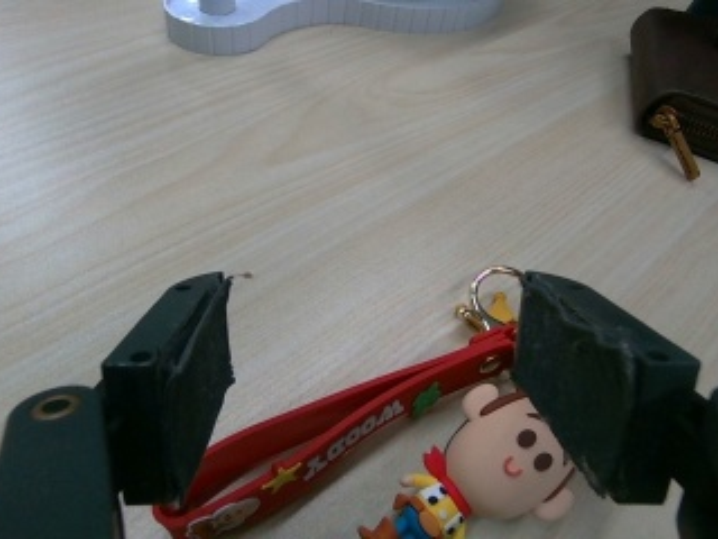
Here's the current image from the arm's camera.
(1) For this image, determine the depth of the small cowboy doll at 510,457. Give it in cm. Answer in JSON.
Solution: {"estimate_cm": 12}
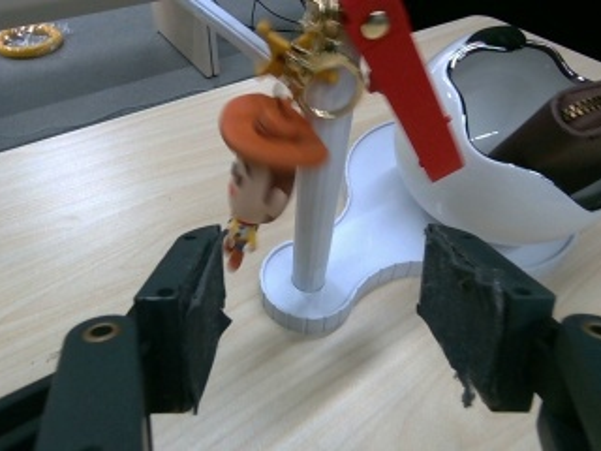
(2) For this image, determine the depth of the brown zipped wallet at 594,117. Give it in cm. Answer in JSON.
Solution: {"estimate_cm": 17}
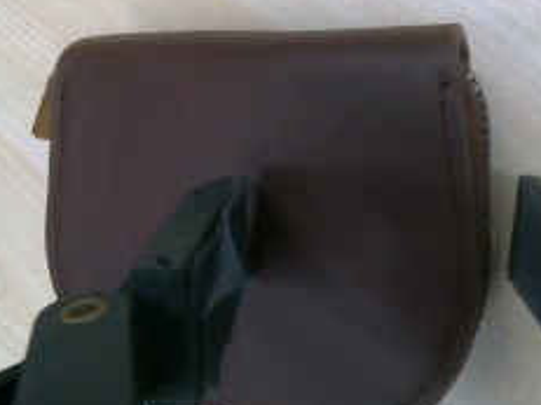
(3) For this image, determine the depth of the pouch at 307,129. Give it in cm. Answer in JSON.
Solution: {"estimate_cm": 11}
